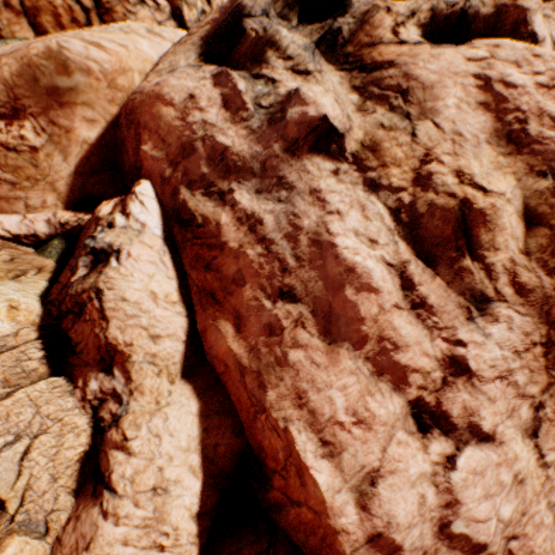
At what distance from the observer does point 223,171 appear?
255 inches

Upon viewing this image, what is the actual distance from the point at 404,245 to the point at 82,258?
4.24 m

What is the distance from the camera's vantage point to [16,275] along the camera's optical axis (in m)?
7.07

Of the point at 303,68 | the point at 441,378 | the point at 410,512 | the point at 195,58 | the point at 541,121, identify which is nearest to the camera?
the point at 410,512

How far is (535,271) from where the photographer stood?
4.91 metres

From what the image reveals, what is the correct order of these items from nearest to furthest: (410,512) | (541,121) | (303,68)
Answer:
(410,512)
(541,121)
(303,68)

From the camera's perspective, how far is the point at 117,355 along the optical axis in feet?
19.5

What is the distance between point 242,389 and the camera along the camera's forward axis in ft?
18.1

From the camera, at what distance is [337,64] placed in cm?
719

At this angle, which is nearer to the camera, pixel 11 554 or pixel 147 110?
pixel 11 554

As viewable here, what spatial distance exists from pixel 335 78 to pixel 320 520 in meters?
6.13

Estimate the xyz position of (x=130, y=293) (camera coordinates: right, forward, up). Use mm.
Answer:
(-1840, 5904, -241)

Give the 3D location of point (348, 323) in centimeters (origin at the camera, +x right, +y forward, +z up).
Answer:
(82, 501, -54)

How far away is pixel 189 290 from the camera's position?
6.43m

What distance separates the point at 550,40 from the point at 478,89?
217 centimetres

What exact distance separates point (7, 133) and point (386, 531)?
25.8 ft

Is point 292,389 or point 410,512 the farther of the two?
point 292,389

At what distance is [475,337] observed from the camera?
15.8 feet

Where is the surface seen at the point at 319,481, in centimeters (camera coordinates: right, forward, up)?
(45, 462, -219)

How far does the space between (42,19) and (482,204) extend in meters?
60.8

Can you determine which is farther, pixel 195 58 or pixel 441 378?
pixel 195 58

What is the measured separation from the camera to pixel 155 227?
662 cm

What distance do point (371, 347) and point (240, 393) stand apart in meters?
1.80
